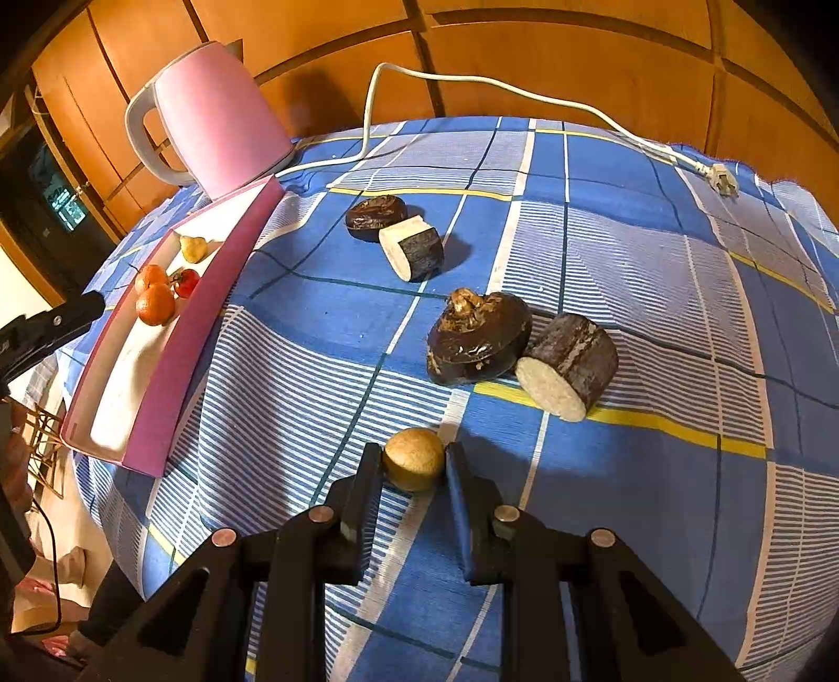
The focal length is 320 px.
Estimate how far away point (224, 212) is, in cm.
29.7
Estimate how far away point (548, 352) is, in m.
0.105
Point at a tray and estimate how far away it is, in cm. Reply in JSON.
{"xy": [210, 273], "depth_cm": 19.3}
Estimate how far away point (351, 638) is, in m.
0.087
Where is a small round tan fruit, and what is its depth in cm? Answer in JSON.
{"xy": [415, 462], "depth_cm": 10.8}
